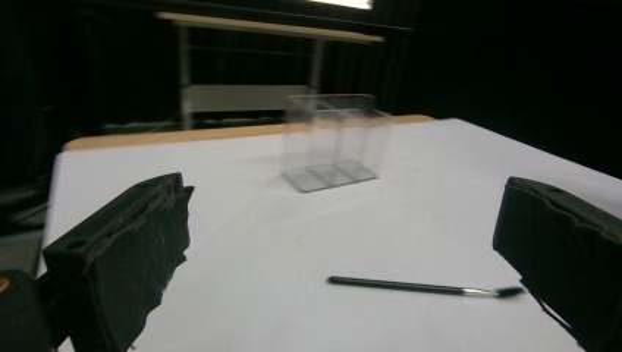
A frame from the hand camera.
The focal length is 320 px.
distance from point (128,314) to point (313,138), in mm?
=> 297 mm
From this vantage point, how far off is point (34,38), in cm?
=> 109.4 cm
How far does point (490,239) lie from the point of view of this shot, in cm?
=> 34.4 cm
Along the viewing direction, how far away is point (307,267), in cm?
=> 26.9 cm
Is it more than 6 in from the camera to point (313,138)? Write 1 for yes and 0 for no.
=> 1
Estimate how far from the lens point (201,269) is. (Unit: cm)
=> 25.0 cm
